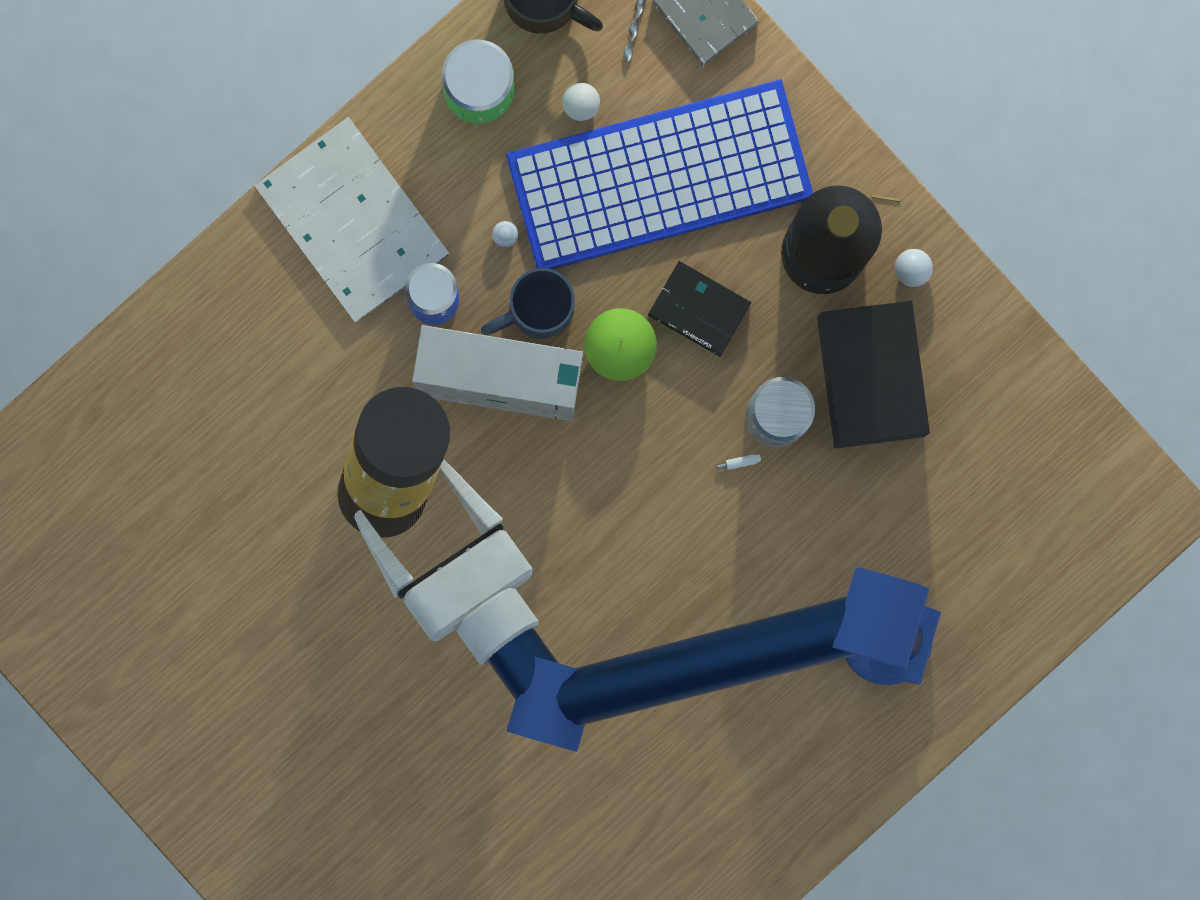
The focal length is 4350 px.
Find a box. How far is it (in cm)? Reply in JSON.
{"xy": [497, 373], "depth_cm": 435.8}
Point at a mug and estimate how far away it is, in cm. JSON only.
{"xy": [549, 15], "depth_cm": 458.5}
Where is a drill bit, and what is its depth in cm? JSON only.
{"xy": [633, 30], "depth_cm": 458.2}
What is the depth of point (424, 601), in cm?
418.8
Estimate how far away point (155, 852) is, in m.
5.45
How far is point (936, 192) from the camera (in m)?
5.51
